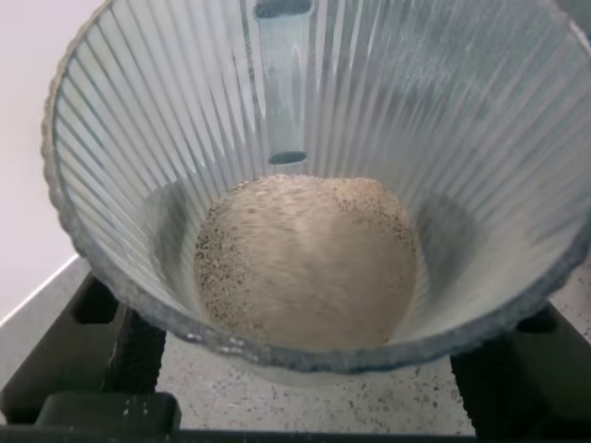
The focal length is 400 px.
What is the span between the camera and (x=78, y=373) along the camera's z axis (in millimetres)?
66

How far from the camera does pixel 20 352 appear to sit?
477 mm

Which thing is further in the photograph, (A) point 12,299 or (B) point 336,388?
(A) point 12,299

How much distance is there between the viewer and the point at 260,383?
298mm

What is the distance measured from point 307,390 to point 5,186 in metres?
0.346

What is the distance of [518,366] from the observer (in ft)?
0.248

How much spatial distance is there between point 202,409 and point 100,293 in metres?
0.274

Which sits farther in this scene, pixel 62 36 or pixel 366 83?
pixel 62 36

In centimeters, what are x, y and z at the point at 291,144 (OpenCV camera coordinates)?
(-0.2, -3.0, 15.4)

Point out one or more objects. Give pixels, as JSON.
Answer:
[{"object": "cup", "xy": [334, 172]}]

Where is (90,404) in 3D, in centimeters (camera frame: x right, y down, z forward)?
(-3.1, 2.8, 5.8)

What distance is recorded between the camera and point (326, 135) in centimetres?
15.0

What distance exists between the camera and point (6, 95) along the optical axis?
1.020 ft

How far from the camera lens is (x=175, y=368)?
34.3 centimetres

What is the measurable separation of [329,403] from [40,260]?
1.300 feet

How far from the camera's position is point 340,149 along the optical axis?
0.152 metres

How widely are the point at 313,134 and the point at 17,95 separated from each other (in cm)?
30.0

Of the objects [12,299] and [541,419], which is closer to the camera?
[541,419]
